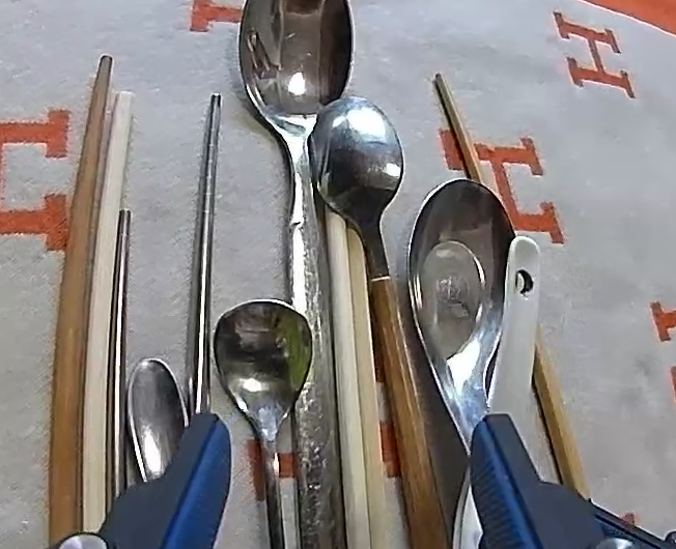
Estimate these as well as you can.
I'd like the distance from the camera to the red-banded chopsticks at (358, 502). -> 16.4 centimeters
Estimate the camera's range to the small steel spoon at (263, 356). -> 16.6 centimeters
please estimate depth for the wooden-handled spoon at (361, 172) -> 19.4 centimeters
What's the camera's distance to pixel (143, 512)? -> 9.3 centimeters
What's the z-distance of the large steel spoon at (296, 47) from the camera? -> 19.4 centimeters
